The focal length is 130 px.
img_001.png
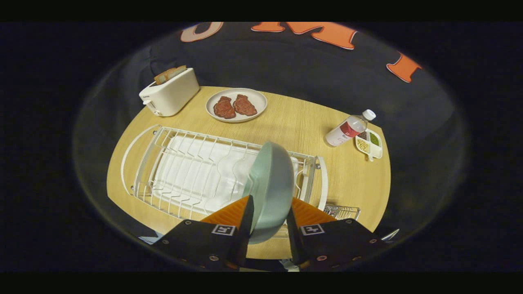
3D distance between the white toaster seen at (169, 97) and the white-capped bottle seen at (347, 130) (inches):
21.0
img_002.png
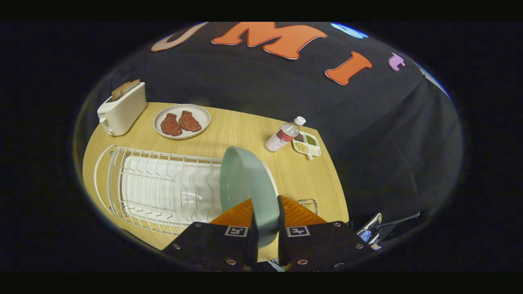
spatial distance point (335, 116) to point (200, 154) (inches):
26.5
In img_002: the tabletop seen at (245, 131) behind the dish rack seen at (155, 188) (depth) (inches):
8.4
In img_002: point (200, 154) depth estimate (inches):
13.1
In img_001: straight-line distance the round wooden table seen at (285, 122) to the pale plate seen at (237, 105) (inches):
6.5
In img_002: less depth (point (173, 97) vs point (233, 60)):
point (233, 60)
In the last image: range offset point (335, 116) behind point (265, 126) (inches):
5.2
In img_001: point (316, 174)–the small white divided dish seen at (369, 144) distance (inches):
11.4
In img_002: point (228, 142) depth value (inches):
15.6
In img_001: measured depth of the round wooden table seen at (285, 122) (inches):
15.7
